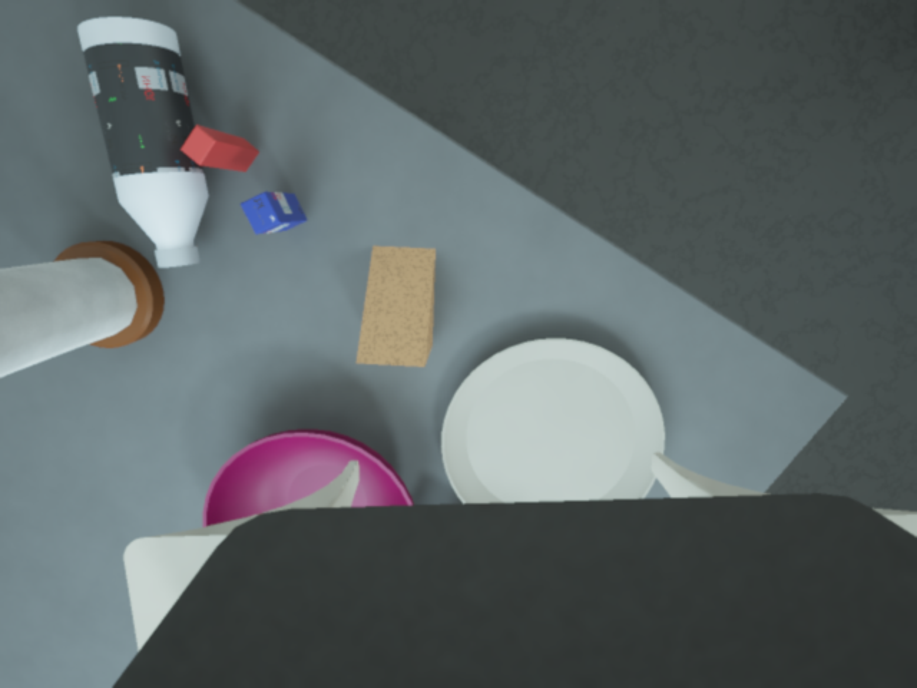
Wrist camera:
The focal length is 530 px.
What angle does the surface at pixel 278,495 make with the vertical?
Roughly 80 degrees.

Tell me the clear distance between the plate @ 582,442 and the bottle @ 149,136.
Roughly 231 mm.

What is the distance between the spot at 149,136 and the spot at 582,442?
Roughly 413 mm.

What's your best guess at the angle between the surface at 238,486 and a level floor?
Roughly 52 degrees.

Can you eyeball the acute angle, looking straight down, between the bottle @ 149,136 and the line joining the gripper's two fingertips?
Roughly 86 degrees.

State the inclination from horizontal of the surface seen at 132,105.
Roughly 16 degrees.

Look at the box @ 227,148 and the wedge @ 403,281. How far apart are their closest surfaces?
Roughly 115 mm.

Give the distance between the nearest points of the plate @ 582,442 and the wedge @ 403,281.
Roughly 38 mm.

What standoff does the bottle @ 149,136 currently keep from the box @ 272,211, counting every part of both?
Roughly 42 mm.

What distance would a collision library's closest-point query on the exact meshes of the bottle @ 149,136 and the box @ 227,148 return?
Roughly 12 mm.

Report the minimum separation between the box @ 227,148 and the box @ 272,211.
Roughly 32 mm.

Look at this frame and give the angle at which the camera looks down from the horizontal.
Roughly 75 degrees.

